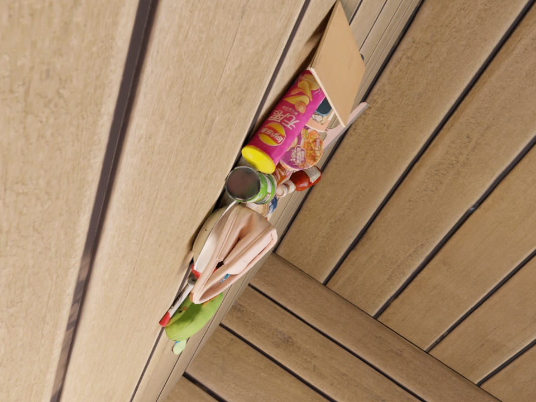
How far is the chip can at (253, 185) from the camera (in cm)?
106.8
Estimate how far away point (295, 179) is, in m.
1.379
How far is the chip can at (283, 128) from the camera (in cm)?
97.4
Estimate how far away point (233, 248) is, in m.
1.044
